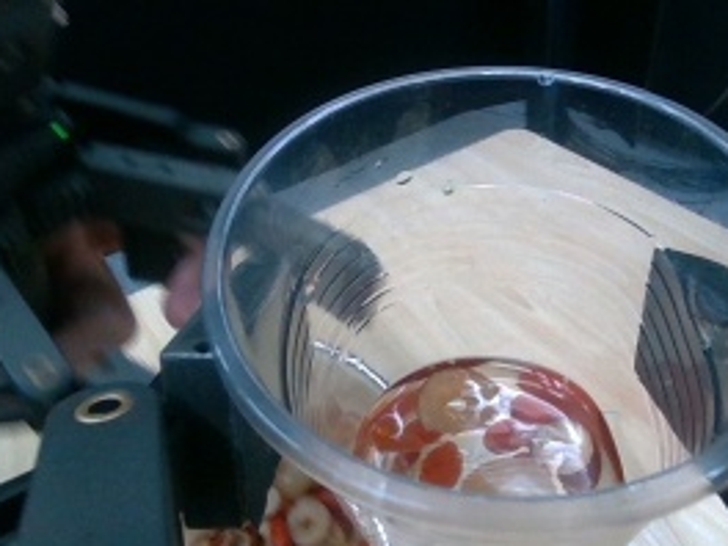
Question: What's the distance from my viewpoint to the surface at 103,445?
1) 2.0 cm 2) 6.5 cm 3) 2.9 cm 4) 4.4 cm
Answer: 2) 6.5 cm

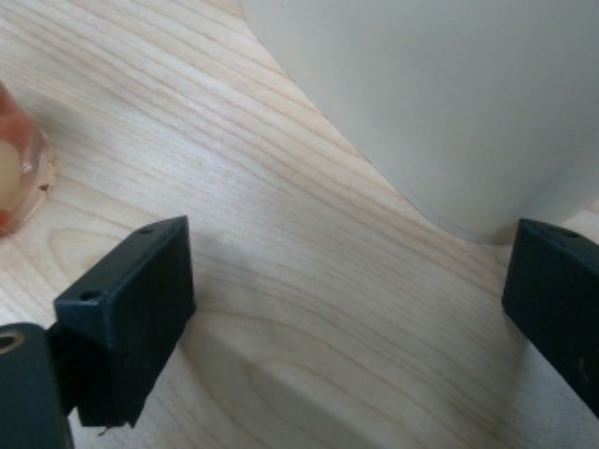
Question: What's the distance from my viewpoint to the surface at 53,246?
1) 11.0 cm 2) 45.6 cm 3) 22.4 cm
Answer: 1) 11.0 cm

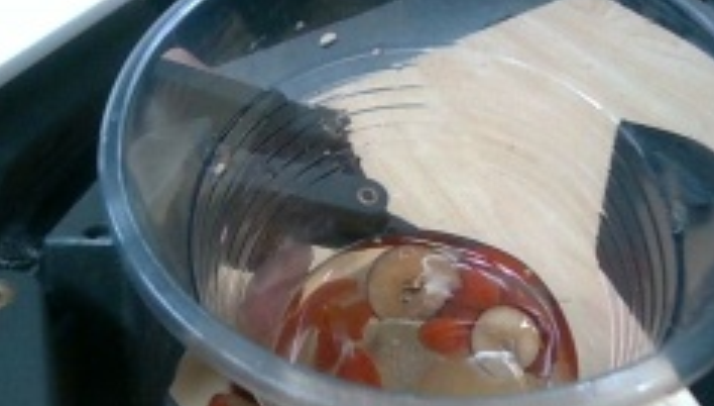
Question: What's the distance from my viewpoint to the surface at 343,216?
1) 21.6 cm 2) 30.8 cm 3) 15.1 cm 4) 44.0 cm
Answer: 3) 15.1 cm

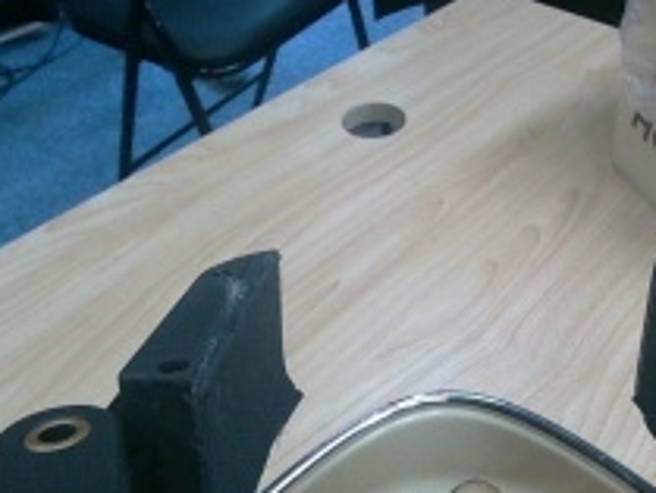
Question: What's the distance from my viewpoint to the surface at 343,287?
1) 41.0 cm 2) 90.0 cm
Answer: 1) 41.0 cm

